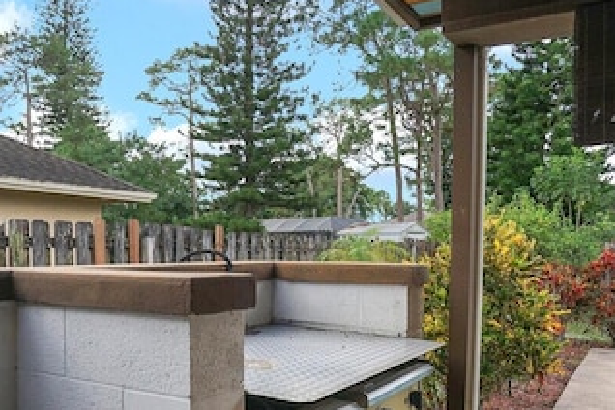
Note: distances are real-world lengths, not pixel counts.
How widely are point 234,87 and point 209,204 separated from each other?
11.4 feet

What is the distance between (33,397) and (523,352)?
4299 millimetres

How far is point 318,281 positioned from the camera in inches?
113

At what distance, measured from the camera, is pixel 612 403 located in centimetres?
582

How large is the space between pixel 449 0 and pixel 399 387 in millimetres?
1448

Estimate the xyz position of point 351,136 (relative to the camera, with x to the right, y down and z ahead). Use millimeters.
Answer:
(1513, -2422, 22863)

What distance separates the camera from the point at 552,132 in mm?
17865

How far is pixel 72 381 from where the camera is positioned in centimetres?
152

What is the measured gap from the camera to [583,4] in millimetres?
2224

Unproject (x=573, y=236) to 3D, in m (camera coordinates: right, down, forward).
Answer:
(4.36, 0.57, 10.46)

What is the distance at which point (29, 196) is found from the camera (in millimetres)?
8419

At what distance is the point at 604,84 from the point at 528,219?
7.72 m

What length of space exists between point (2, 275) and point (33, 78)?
2004 centimetres

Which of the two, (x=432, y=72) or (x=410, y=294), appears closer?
(x=410, y=294)

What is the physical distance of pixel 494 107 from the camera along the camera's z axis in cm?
1906

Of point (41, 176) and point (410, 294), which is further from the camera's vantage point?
point (41, 176)

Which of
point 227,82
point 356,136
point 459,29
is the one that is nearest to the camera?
point 459,29

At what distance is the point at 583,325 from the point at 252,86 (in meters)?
11.0

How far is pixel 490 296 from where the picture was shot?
16.5 ft

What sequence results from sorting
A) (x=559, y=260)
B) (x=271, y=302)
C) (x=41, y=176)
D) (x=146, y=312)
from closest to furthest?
(x=146, y=312), (x=271, y=302), (x=41, y=176), (x=559, y=260)

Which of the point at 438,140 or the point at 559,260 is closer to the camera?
the point at 559,260

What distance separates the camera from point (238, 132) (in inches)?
687

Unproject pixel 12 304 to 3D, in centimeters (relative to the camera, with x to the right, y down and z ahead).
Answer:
(-83, 28, 164)
